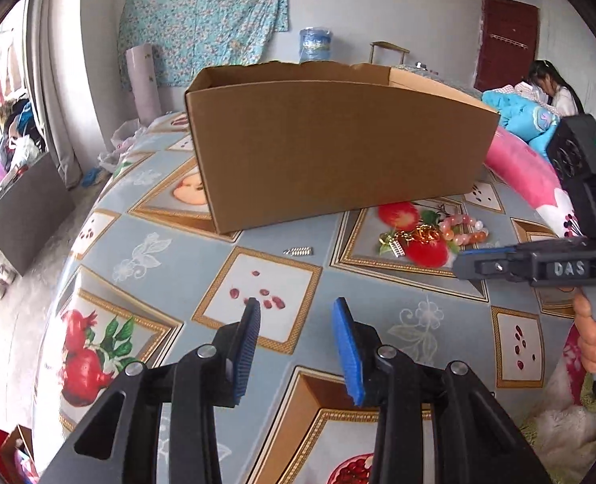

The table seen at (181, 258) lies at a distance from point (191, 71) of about 197.0 centimeters.
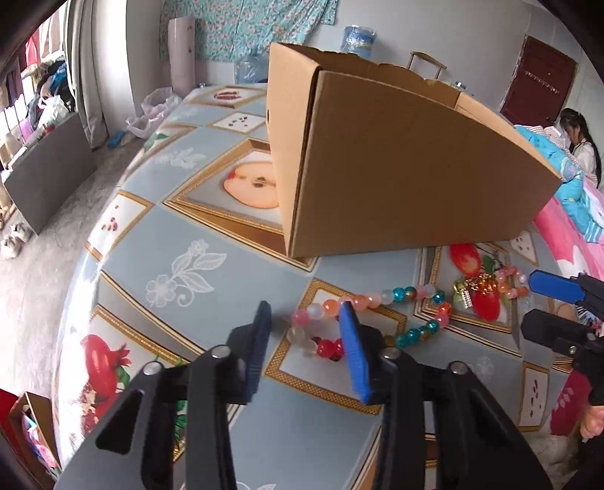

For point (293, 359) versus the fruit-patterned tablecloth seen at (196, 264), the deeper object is the fruit-patterned tablecloth seen at (196, 264).
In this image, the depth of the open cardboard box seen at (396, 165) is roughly 9.5 centimeters.
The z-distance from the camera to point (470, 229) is 15.7 centimeters.
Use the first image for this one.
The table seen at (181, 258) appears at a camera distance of 17.1 centimeters.
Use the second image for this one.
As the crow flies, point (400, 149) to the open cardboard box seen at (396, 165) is 0.9 centimeters.
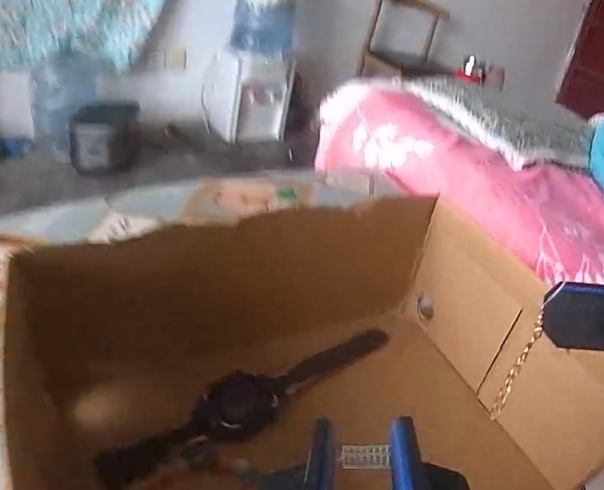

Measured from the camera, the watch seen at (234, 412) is 26.6 centimeters away.
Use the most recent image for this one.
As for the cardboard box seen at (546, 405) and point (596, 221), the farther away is point (596, 221).
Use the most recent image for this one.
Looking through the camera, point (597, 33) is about 221.0 centimeters away.
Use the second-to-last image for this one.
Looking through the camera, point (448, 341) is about 12.6 centimeters away.
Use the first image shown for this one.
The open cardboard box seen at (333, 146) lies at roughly 15.7 centimeters from the camera.
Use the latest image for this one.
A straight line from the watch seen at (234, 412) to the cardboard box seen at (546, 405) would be 20.1 centimeters long.
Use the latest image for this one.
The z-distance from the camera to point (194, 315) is 29.3 centimeters.
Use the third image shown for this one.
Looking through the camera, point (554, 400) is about 25.4 centimeters away.
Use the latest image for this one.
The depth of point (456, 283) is 33.0 centimeters.
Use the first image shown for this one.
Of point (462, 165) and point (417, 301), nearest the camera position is point (417, 301).
